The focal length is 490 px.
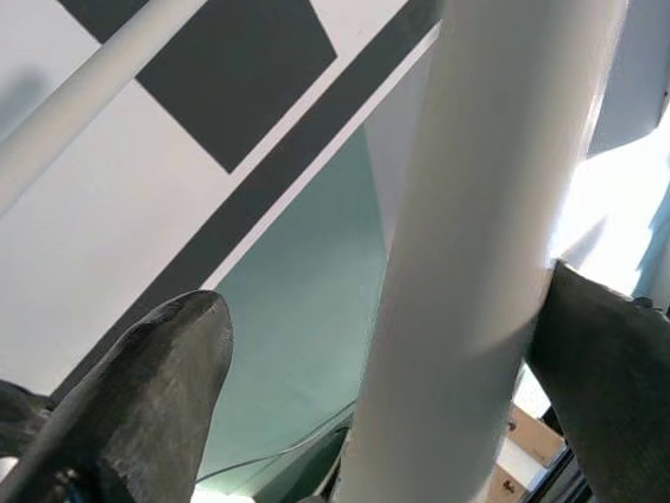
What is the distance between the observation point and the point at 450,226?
0.282ft

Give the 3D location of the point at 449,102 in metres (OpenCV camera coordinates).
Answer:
(0.021, -0.027, 0.086)

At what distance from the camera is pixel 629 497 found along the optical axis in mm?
67

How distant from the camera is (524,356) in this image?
93 millimetres

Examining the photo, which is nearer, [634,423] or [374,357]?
[634,423]

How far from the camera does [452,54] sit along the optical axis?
87mm

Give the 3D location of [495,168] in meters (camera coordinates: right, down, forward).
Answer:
(0.028, -0.014, 0.083)

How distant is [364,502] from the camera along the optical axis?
98 millimetres

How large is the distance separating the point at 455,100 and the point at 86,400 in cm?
7.5

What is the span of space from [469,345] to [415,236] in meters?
0.02

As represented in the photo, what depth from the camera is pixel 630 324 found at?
0.07 meters

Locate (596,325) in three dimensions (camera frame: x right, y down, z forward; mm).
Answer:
(42, 12, 76)

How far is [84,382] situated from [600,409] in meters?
0.08

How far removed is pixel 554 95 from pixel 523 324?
4.1 centimetres

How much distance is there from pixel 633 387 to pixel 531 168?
0.123ft

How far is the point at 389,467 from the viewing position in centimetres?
9.5

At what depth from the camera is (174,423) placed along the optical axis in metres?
0.07

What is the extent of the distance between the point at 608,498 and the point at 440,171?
0.188ft

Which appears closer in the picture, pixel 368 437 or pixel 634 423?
pixel 634 423

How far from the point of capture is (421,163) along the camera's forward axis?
0.296ft
